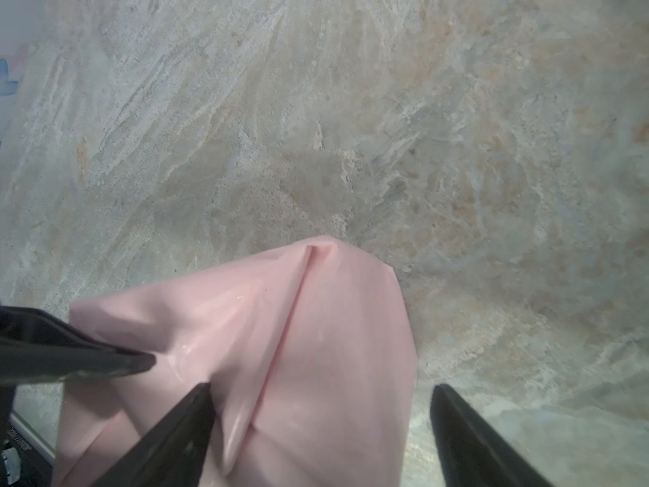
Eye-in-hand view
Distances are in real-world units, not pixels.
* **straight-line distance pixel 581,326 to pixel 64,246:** 51.1cm.
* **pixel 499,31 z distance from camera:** 19.8cm.
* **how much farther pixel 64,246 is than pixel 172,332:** 23.4cm.
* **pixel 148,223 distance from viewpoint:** 29.4cm.
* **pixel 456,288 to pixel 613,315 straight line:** 8.5cm.
